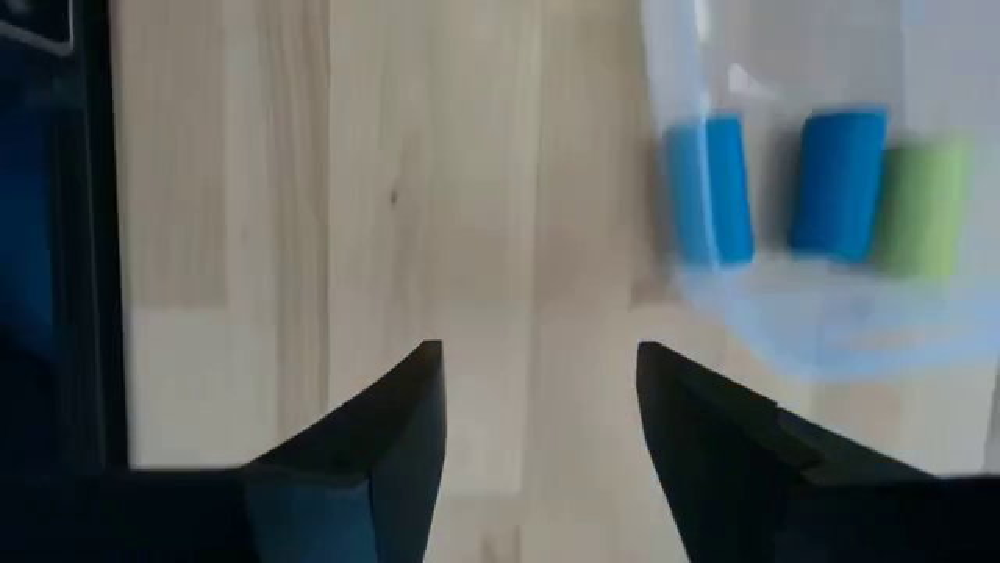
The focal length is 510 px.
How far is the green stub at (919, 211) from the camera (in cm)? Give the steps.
Actual span ≈ 5.8 cm
Edge pixels: (911, 277), (930, 139)
Span in the image = √((930 − 911)² + (277 − 139)²) = 139 px
Depth = focal length × actual span / span in the image = 510 × 5.8 / 139 = 21.3 cm
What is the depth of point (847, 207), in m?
0.209
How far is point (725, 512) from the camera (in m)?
0.070
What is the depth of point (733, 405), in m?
0.073
